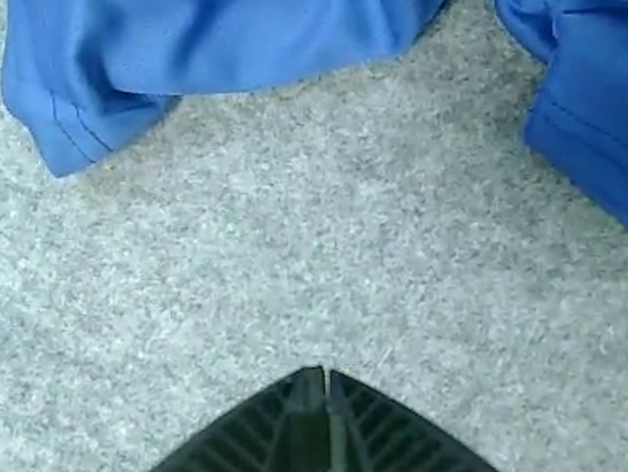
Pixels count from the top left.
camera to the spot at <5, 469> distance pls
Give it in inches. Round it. 10 inches.
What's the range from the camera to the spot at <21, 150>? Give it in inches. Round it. 9 inches.
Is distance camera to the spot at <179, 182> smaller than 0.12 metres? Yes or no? No.
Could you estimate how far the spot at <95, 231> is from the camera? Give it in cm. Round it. 23 centimetres.
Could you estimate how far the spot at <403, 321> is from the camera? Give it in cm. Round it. 22 centimetres.
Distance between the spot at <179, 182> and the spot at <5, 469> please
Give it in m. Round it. 0.12 metres.
